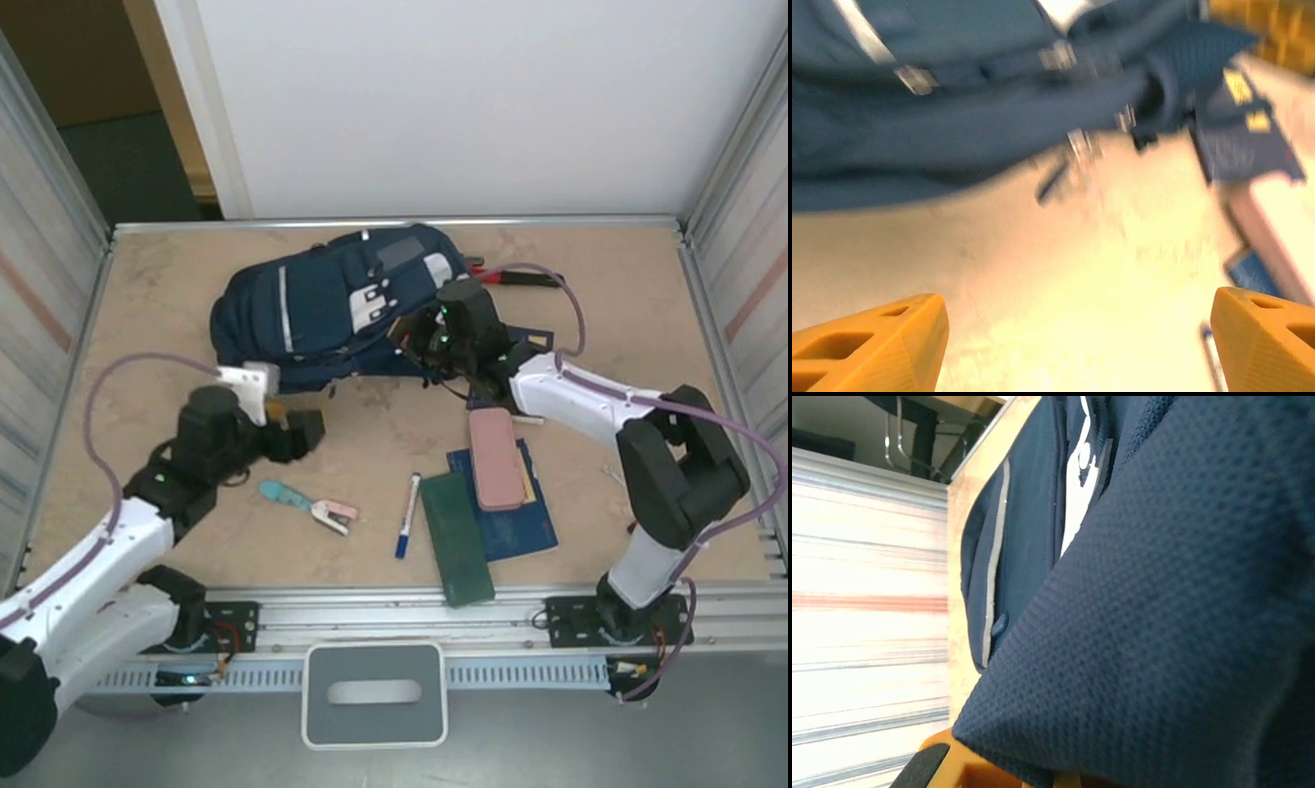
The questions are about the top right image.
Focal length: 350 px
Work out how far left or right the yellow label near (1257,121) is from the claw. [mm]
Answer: Probably 225 millimetres right.
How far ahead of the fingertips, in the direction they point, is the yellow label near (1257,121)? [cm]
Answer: 36.4 centimetres or so.
